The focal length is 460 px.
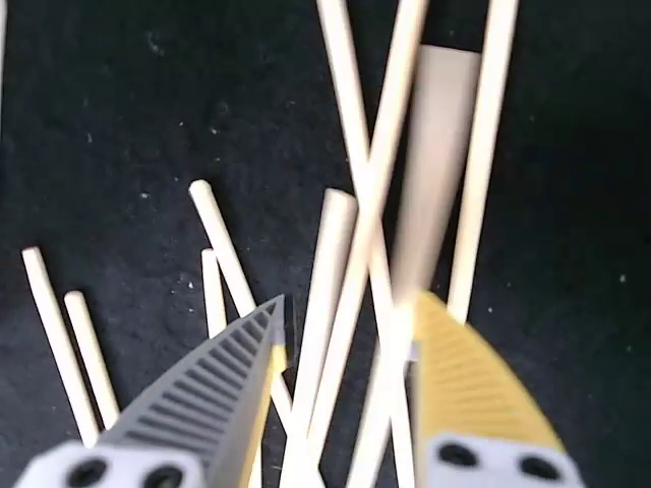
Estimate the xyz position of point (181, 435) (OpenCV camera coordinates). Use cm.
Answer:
(-2.3, 3.4, 8.0)

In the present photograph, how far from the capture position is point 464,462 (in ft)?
0.246

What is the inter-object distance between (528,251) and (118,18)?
131 mm

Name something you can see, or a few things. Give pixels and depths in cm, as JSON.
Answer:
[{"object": "wider pale strip", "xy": [437, 153], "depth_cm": 12.3}]

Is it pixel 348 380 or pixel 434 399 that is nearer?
pixel 434 399

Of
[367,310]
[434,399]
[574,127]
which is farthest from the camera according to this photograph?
[367,310]

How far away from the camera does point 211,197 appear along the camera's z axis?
0.139m

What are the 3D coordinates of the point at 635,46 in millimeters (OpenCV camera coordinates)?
(76, -45, 109)

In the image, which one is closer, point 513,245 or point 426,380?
point 426,380

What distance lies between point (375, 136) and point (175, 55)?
0.061 meters

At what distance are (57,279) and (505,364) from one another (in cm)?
14.7

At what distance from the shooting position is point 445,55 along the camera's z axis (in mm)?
116

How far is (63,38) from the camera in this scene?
136 mm

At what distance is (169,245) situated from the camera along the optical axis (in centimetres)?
14.8

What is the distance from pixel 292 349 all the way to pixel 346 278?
3.1cm

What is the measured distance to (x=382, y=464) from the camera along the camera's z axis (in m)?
0.154

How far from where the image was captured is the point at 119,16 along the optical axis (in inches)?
5.16

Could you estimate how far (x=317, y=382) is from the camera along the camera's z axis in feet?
0.491
